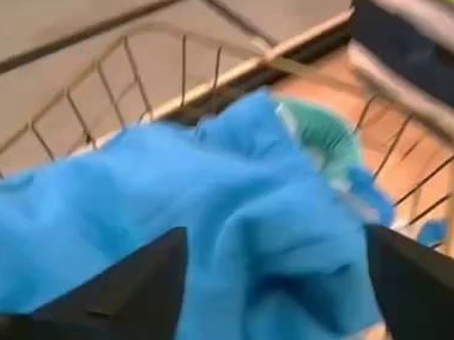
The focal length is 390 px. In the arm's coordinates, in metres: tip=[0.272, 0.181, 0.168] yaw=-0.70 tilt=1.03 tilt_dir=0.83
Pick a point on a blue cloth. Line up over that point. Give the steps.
Blue cloth: pixel (8, 243)
Going straight down, the gripper lands at: (263, 317)
Gap right in the image: about -0.103 m
Gap up in the image: about 0.023 m
Image right, in the arm's axes = (cos(yaw), sin(yaw)) = (cos(-0.70), sin(-0.70)) = (0.765, -0.644)
Image up, in the arm's axes = (-sin(yaw), cos(yaw)) = (0.644, 0.765)
Move = gap right * image right + gap up * image up = -0.103 * (0.765, -0.644) + 0.023 * (0.644, 0.765) = (-0.064, 0.084) m
Target = tip + move = (0.272, 0.181) + (-0.064, 0.084) = (0.208, 0.265) m
Distance to move = sqrt((-0.064)^2 + 0.084^2) = 0.106 m
Lined up to begin with (within 0.02 m)? 0.106 >= 0.02, so no
